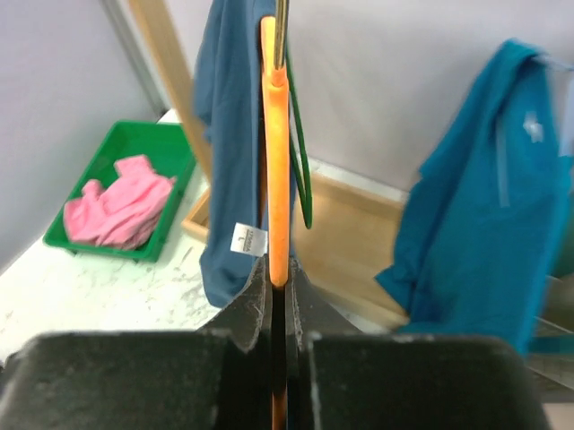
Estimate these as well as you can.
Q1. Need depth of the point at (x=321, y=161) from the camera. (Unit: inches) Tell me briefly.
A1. 34.1 in from the camera.

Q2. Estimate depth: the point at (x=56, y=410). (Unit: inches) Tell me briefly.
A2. Somewhere near 1.2 in.

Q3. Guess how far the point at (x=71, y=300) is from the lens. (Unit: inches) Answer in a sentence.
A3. It's about 28.2 in away.

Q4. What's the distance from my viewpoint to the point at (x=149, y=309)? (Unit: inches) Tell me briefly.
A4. Maybe 27.3 in.

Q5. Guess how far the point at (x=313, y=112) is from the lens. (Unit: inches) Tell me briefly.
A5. Close to 29.9 in.

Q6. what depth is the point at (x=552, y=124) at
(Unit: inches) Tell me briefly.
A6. Estimated at 12.3 in.

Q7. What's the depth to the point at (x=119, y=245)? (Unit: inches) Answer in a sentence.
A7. The point at (x=119, y=245) sits about 28.7 in away.

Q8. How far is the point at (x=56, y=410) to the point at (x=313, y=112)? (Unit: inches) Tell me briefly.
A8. Approximately 30.5 in.

